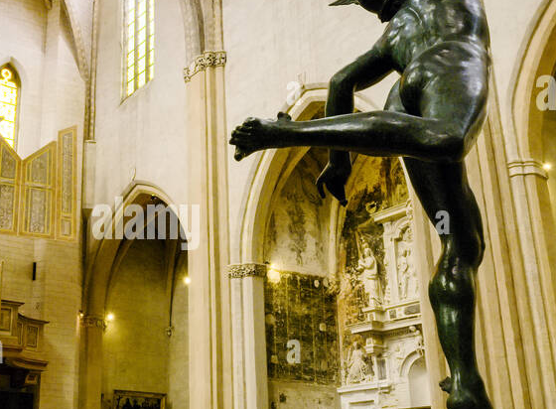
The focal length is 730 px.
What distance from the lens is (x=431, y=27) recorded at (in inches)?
122

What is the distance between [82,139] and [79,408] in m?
6.74

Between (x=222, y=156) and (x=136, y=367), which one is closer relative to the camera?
(x=222, y=156)

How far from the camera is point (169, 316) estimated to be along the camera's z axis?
18964mm

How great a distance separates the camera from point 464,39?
302 cm

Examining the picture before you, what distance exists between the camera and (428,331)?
9.50 meters

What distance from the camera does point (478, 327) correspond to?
8875mm

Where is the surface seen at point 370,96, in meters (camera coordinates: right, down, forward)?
(1.32, -1.59, 11.62)

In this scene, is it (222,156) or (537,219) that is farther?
(222,156)

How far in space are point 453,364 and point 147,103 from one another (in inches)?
570

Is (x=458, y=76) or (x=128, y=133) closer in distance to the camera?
(x=458, y=76)

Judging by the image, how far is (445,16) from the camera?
3.10 meters

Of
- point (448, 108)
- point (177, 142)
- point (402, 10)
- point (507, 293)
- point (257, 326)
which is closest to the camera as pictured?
point (448, 108)

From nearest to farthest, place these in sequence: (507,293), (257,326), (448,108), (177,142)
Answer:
(448,108) < (507,293) < (257,326) < (177,142)

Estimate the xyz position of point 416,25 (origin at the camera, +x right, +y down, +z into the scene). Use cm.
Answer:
(53, -71, 314)

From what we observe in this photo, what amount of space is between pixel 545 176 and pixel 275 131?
759 centimetres

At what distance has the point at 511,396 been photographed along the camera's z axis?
850 centimetres

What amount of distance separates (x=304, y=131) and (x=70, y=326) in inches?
601

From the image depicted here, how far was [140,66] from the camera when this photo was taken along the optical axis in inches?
690

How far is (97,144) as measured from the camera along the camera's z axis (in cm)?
1834

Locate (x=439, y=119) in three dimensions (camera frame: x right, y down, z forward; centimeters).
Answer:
(53, -28, 267)

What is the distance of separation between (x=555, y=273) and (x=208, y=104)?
732 cm

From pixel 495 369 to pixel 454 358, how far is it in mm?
6058
